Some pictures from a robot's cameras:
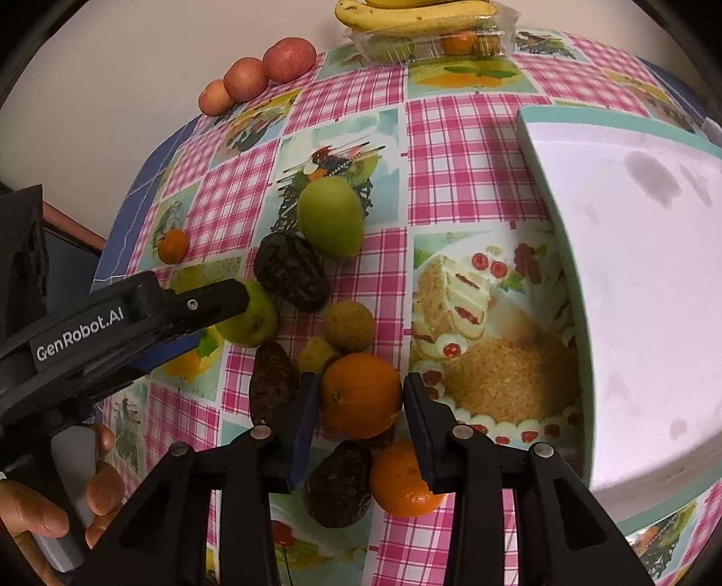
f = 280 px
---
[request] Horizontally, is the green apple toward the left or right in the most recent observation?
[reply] left
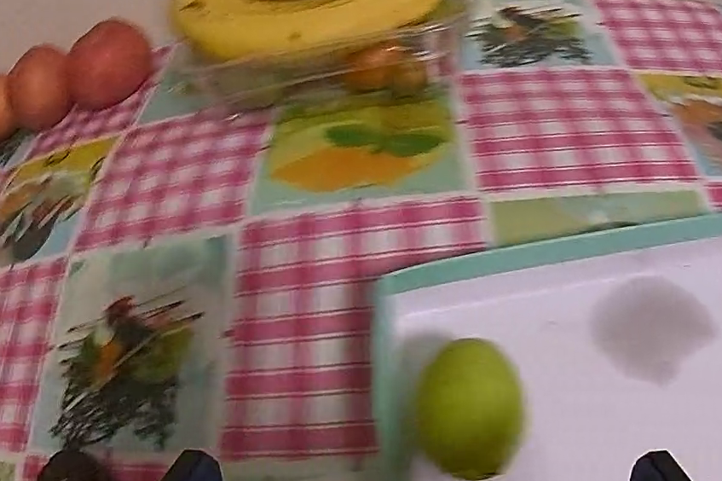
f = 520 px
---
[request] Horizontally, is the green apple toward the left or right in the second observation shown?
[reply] right
